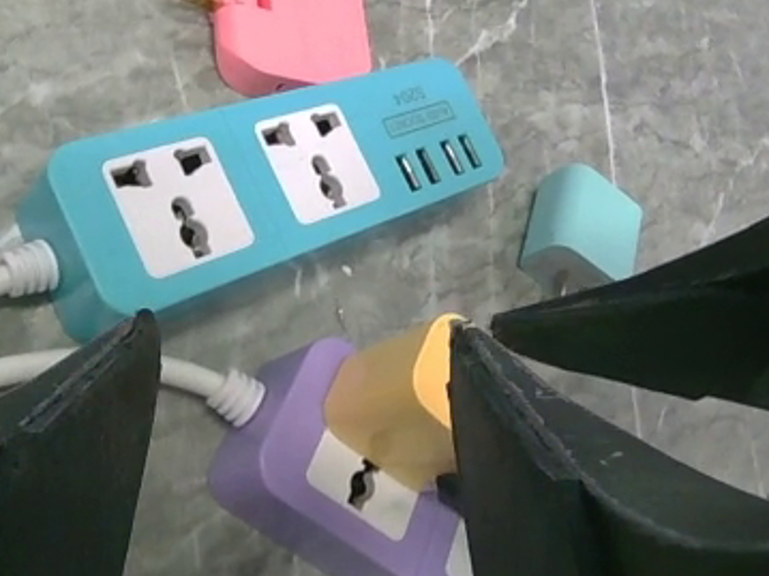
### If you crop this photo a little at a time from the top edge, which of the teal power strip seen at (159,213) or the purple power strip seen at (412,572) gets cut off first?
The teal power strip

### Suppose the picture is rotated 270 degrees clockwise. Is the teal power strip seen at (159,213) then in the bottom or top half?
Bottom

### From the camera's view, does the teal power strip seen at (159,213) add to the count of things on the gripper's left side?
Yes

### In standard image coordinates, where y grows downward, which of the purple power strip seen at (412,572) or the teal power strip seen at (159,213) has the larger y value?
The purple power strip

